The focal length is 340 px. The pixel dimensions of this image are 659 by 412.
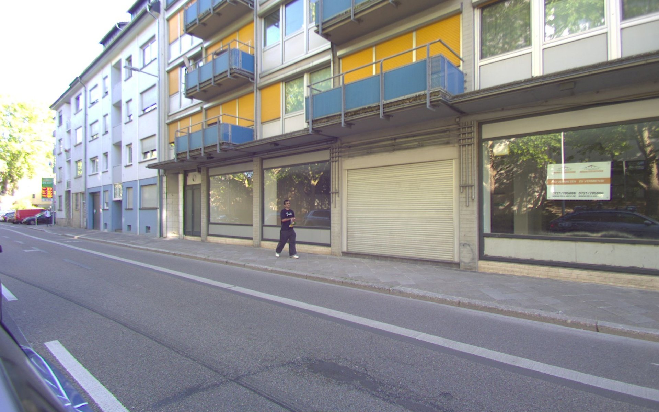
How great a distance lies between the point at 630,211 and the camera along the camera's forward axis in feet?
54.2

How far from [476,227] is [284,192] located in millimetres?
12903

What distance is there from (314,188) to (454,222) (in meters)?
13.6

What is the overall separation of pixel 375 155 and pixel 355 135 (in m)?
0.89

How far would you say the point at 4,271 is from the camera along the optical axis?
898 cm

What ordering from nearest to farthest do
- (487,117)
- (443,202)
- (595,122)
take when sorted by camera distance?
(595,122)
(487,117)
(443,202)

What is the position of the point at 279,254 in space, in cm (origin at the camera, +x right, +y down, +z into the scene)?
(-141, 151, 1068)

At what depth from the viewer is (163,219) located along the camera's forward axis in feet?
61.1

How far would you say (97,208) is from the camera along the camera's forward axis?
27.9 m

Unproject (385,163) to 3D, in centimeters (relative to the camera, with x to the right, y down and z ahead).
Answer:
(170, -111, 951)

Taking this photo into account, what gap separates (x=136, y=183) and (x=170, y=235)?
17.2 ft

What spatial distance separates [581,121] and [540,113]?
72 cm

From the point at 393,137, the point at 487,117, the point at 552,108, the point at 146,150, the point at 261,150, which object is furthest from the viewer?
the point at 146,150

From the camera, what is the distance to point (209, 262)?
11.0 meters

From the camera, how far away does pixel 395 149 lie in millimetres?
9265

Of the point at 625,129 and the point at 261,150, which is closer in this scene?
the point at 625,129

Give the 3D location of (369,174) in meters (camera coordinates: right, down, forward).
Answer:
(1.30, -0.86, 9.85)

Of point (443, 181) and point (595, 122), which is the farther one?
point (443, 181)

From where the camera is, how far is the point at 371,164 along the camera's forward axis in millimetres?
9788

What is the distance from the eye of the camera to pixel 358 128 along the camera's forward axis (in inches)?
366

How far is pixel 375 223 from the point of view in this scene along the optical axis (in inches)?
383

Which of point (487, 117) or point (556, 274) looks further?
point (487, 117)

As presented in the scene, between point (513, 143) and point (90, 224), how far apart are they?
104 feet
